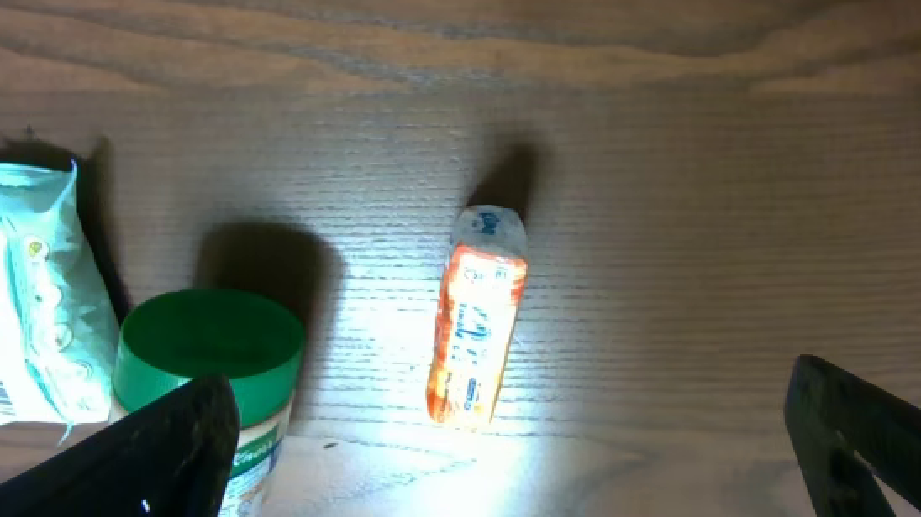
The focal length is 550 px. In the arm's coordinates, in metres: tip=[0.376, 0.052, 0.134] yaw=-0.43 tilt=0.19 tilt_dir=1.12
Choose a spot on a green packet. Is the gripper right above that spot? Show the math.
Green packet: pixel (39, 306)
Where the gripper would land: (499, 248)
Offset right in the picture ≈ -0.185 m
Offset up in the picture ≈ -0.032 m
Picture right, in the arm's axes = (cos(yaw), sin(yaw)) = (cos(-0.43), sin(-0.43)) = (0.909, -0.417)
Picture up, in the arm's axes = (-sin(yaw), cos(yaw)) = (0.417, 0.909)
Move = offset right × picture right + offset up × picture up = -0.185 × (0.909, -0.417) + (-0.032) × (0.417, 0.909) = (-0.182, 0.048) m
Target = tip + move = (0.376, 0.052) + (-0.182, 0.048) = (0.194, 0.100) m
Distance to move = √((-0.182)² + 0.048²) = 0.188 m
Lined up (within 0.02 m)? 0.188 ≥ 0.02, so no
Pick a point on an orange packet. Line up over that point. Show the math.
Orange packet: pixel (483, 282)
Where the gripper would land: (499, 248)
Offset right in the picture ≈ -0.006 m
Offset up in the picture ≈ -0.011 m
Picture right, in the arm's axes = (cos(yaw), sin(yaw)) = (cos(-0.43), sin(-0.43)) = (0.909, -0.417)
Picture up, in the arm's axes = (-sin(yaw), cos(yaw)) = (0.417, 0.909)
Move = offset right × picture right + offset up × picture up = -0.006 × (0.909, -0.417) + (-0.011) × (0.417, 0.909) = (-0.010, -0.007) m
Target = tip + move = (0.376, 0.052) + (-0.010, -0.007) = (0.366, 0.045) m
Distance to move = √((-0.010)² + (-0.007)²) = 0.012 m
Already lined up (within 0.02 m)? 0.012 < 0.02, so yes
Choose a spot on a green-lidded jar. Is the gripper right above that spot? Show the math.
Green-lidded jar: pixel (195, 333)
Where the gripper would land: (499, 248)
Offset right in the picture ≈ -0.117 m
Offset up in the picture ≈ -0.038 m
Picture right, in the arm's axes = (cos(yaw), sin(yaw)) = (cos(-0.43), sin(-0.43)) = (0.909, -0.417)
Picture up, in the arm's axes = (-sin(yaw), cos(yaw)) = (0.417, 0.909)
Move = offset right × picture right + offset up × picture up = -0.117 × (0.909, -0.417) + (-0.038) × (0.417, 0.909) = (-0.122, 0.014) m
Target = tip + move = (0.376, 0.052) + (-0.122, 0.014) = (0.254, 0.066) m
Distance to move = √((-0.122)² + 0.014²) = 0.123 m
Lined up (within 0.02 m)? 0.123 ≥ 0.02, so no
